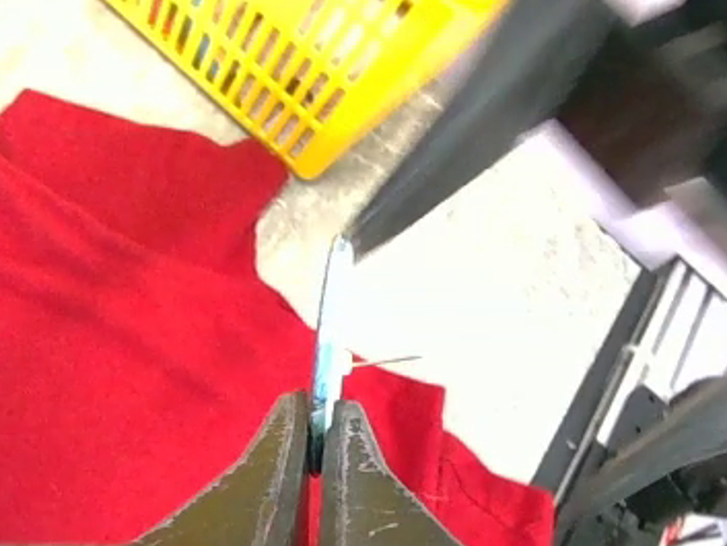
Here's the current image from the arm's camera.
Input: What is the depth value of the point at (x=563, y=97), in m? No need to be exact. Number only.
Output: 0.23
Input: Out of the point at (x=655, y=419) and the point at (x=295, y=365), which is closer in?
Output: point at (x=295, y=365)
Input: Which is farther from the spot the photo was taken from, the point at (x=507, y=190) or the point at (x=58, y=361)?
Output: point at (x=507, y=190)
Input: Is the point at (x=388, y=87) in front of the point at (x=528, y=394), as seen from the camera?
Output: Yes
